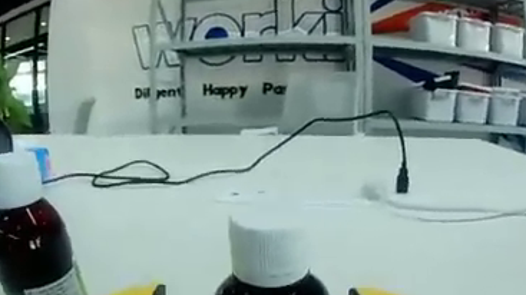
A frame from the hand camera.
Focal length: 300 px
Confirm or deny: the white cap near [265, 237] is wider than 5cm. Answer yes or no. no
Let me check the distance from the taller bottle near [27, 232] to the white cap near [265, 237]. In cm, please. Just about 10.9cm.
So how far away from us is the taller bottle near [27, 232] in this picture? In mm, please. That's 101mm.
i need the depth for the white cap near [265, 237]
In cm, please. It's 8.9cm away.
